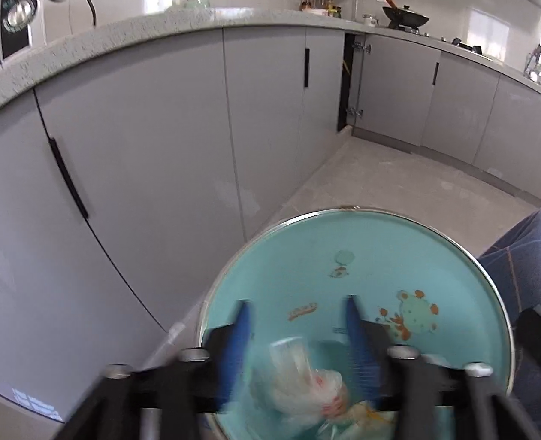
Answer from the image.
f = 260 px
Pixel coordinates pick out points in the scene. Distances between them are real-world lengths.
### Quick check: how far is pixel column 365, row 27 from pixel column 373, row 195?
94.4 centimeters

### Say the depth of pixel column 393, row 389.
5.6 centimeters

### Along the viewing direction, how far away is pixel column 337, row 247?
24.0 centimeters

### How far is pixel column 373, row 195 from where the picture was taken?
122.0 centimeters

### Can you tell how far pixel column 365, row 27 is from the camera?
108.7 centimeters

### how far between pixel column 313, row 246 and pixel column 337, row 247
2.4 centimeters

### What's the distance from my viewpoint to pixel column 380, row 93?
141.8 centimeters

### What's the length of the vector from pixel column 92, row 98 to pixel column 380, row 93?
158.0 centimeters

